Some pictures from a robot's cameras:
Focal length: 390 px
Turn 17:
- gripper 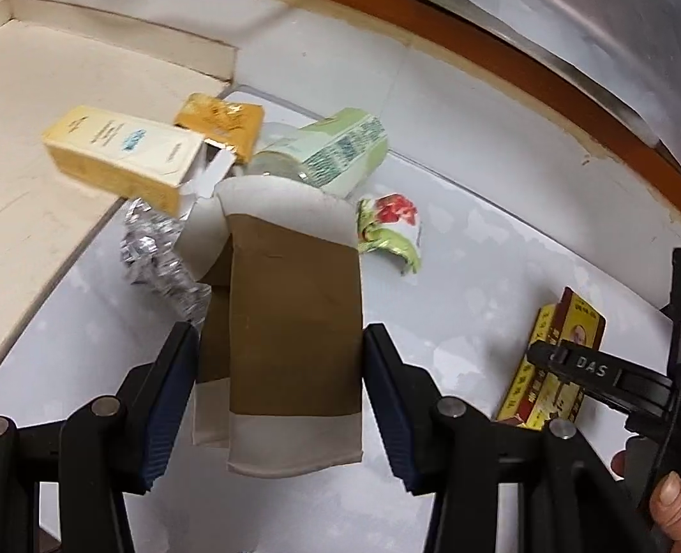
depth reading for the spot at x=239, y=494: 19.6 centimetres.
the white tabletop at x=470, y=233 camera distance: 34.2 centimetres.
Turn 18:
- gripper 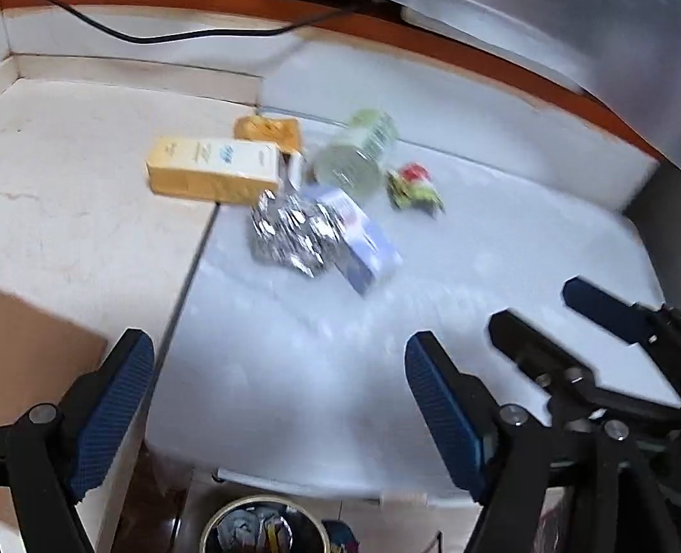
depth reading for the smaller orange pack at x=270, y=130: 38.5 centimetres.
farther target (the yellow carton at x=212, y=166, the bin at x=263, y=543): The bin.
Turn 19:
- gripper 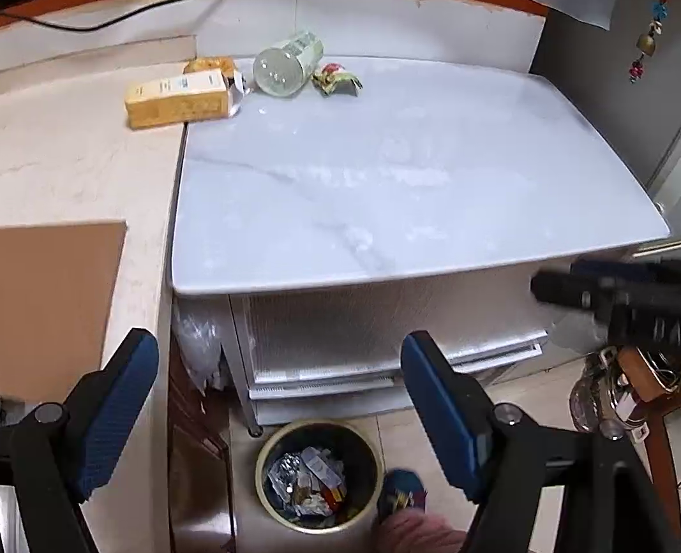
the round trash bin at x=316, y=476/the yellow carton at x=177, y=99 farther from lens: The round trash bin.
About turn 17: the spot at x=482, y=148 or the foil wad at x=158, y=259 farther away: The spot at x=482, y=148.
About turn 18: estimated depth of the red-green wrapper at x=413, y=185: 38.7 centimetres.
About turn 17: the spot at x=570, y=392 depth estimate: 25.5 centimetres.
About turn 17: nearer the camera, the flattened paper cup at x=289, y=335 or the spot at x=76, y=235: The flattened paper cup at x=289, y=335.
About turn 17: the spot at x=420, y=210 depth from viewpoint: 33.6 centimetres.
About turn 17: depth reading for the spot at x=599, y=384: 17.8 centimetres.
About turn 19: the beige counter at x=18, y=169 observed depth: 33.4 centimetres.
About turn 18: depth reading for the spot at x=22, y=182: 30.1 centimetres.
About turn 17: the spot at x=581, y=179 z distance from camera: 31.2 centimetres.
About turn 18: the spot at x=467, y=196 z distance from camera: 44.7 centimetres.
